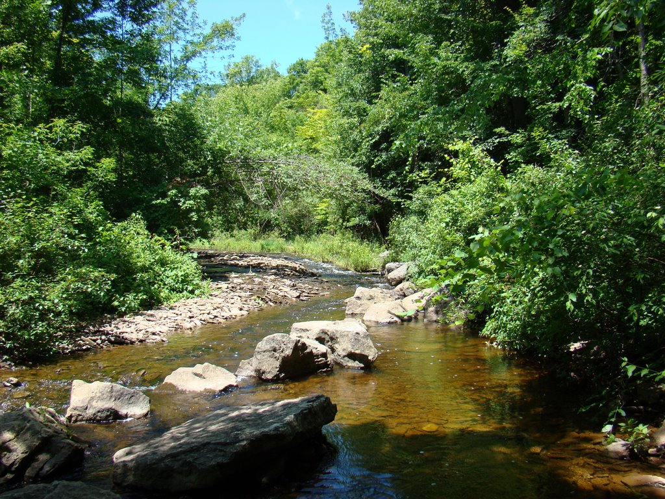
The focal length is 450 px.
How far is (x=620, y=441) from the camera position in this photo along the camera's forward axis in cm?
455

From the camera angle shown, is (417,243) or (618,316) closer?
(618,316)

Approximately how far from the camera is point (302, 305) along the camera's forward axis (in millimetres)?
13867

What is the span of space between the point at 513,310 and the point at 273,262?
1635 cm

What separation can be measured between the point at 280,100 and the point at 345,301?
52.9 metres

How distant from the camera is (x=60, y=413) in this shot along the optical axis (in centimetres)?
579

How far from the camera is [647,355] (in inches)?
191

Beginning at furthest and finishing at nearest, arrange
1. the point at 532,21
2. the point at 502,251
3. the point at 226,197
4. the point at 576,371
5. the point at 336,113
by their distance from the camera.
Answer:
the point at 336,113
the point at 226,197
the point at 532,21
the point at 576,371
the point at 502,251

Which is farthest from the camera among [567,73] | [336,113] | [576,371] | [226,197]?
[336,113]

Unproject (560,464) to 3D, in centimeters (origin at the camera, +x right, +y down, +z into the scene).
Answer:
(225, 212, 439)

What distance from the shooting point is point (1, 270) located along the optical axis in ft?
27.9

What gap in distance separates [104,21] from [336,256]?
15.0 m

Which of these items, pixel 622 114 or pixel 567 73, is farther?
pixel 567 73

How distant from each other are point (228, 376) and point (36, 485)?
374 cm

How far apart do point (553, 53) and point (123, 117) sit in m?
15.0

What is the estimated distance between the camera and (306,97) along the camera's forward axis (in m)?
62.8

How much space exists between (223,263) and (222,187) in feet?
17.2

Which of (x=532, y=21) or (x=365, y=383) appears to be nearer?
(x=365, y=383)

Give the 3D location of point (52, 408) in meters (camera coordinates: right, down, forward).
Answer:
(-3.74, 2.12, 5.95)

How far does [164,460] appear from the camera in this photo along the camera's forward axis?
3930 mm

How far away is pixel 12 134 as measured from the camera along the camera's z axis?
11.6 metres

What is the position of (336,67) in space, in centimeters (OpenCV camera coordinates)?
(24, -1223, 2994)

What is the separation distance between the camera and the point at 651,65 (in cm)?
766
